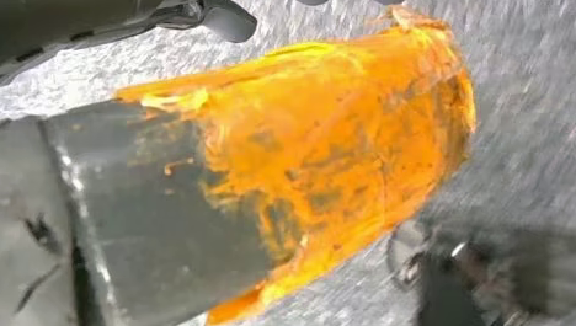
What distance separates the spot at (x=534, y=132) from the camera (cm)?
roughly 57.7cm
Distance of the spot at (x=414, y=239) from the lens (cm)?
roughly 66.9cm
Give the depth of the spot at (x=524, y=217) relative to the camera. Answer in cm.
roughly 59.3cm
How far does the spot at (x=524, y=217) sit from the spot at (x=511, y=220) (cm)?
roughly 1.6cm
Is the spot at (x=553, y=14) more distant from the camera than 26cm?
yes
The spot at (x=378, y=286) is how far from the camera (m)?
roughly 0.730m
